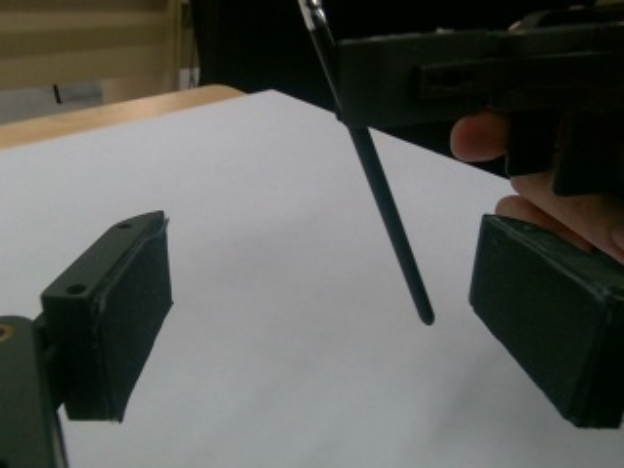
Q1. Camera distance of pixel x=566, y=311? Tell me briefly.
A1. In camera coordinates, pixel x=566, y=311 has a depth of 7.7 cm.

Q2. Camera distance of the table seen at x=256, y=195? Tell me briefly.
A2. In camera coordinates, the table seen at x=256, y=195 has a depth of 34.9 cm.

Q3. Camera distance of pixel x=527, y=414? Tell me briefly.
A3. In camera coordinates, pixel x=527, y=414 has a depth of 22.3 cm.

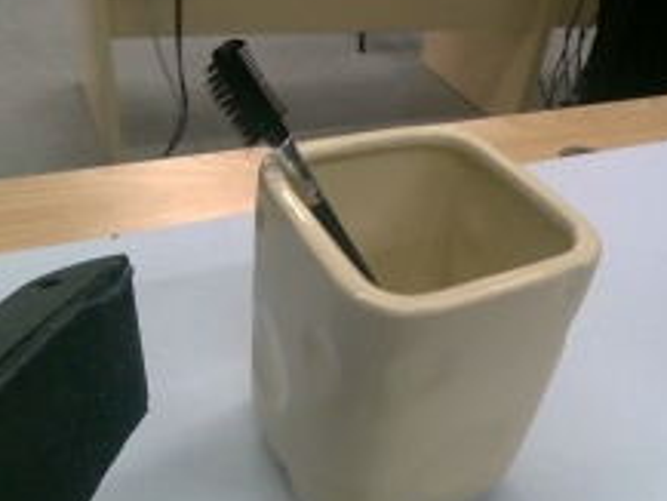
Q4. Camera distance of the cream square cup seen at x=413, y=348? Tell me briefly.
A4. In camera coordinates, the cream square cup seen at x=413, y=348 has a depth of 15.7 cm.

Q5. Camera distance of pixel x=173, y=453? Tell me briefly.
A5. In camera coordinates, pixel x=173, y=453 has a depth of 24.1 cm.

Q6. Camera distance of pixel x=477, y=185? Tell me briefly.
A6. In camera coordinates, pixel x=477, y=185 has a depth of 22.2 cm.

